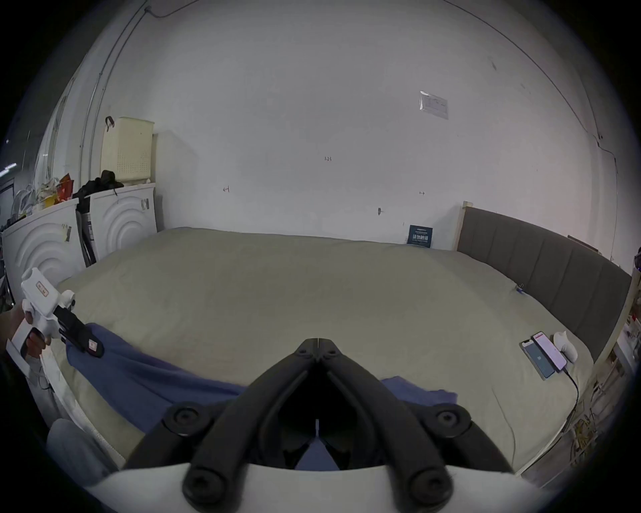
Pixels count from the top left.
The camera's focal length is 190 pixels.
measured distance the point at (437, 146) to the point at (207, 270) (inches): 55.9
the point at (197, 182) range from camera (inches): 42.2
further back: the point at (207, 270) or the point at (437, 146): point at (437, 146)
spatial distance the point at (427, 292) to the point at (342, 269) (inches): 12.1
